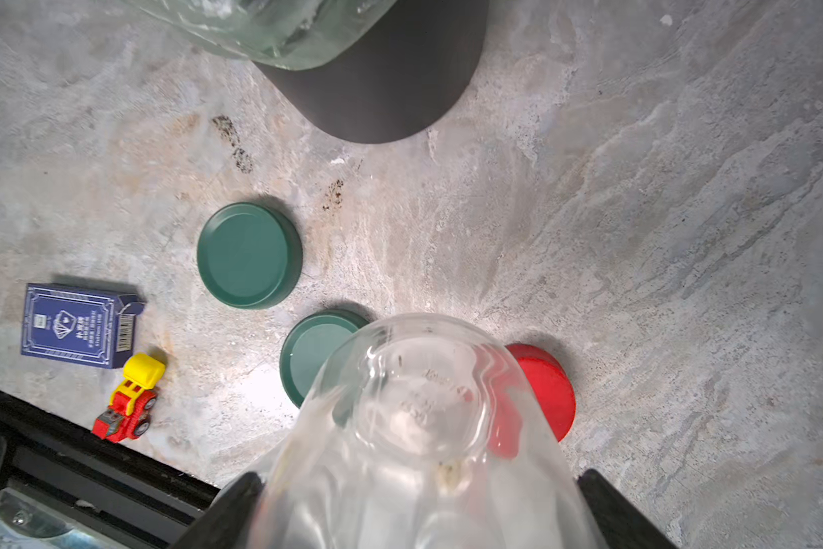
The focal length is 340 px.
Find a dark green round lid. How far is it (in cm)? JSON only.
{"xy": [250, 245], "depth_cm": 27.2}
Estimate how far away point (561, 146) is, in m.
0.27
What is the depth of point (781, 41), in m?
0.25
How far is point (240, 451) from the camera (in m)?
0.29
